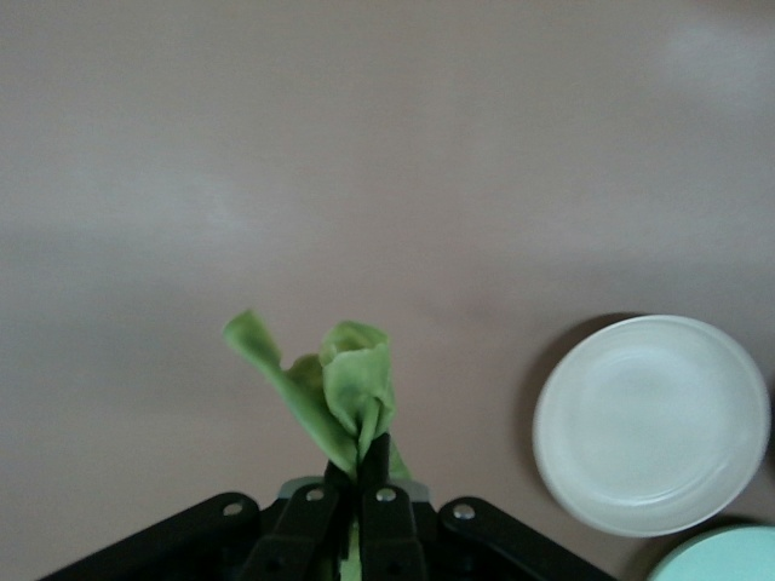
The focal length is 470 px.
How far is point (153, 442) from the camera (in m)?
0.437
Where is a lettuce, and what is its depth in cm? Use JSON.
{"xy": [346, 387], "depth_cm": 14.3}
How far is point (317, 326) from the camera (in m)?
0.422
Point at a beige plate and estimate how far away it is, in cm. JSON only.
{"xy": [652, 425], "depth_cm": 41.6}
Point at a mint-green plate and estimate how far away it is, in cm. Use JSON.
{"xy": [727, 559], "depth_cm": 42.8}
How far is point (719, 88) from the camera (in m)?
0.391
